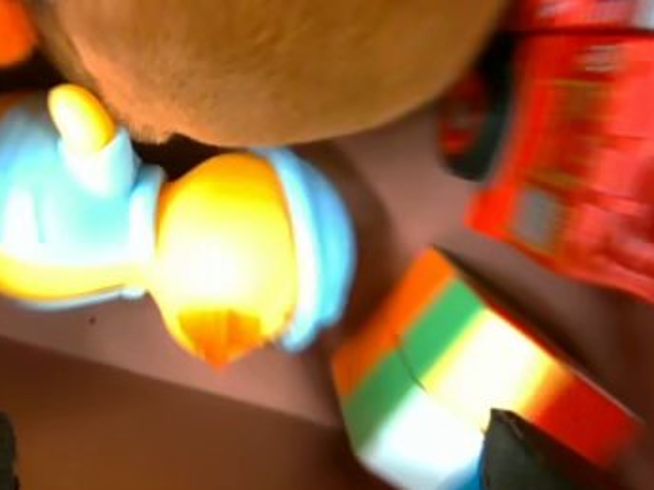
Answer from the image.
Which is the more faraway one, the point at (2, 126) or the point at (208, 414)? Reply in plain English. When the point at (2, 126) and the point at (208, 414) are compared by camera distance, the farther is the point at (208, 414).
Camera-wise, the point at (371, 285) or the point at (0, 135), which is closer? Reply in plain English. Of the point at (371, 285) and the point at (0, 135), the camera is closer to the point at (0, 135).
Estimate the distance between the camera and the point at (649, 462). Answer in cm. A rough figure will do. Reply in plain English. Along the camera's viewing axis, the point at (649, 462) is 17 cm out.
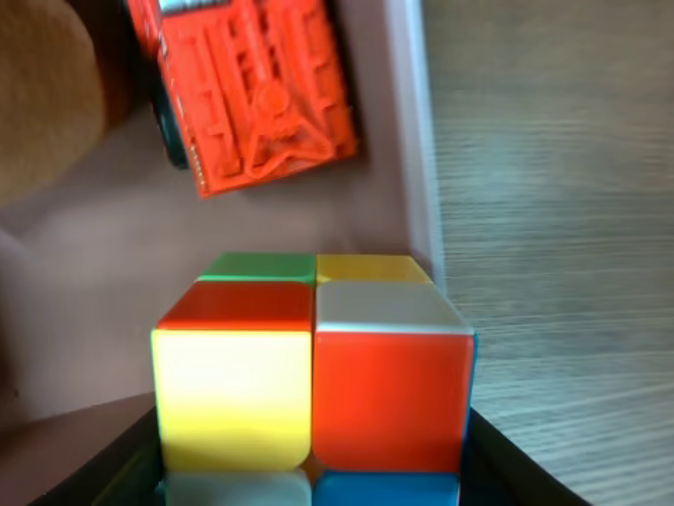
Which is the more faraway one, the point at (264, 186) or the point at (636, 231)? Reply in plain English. When the point at (264, 186) and the point at (636, 231) are compared by camera distance, the farther is the point at (636, 231).
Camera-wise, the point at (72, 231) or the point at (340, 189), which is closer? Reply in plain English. Of the point at (72, 231) and the point at (340, 189), the camera is closer to the point at (72, 231).
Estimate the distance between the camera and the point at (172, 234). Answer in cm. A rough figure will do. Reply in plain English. Along the camera's viewing axis, the point at (172, 234) is 19 cm out.
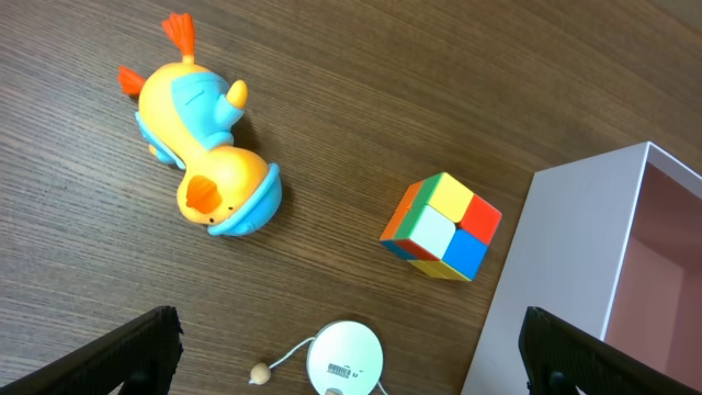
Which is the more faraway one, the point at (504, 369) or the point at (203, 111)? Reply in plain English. When the point at (504, 369) and the point at (203, 111) are compared by camera distance, the farther is the point at (504, 369).
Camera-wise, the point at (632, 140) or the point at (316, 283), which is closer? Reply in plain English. Of the point at (632, 140) and the point at (316, 283), the camera is closer to the point at (316, 283).
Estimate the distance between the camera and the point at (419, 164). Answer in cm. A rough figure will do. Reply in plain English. Along the camera's viewing axis, the point at (419, 164) is 27 cm out.
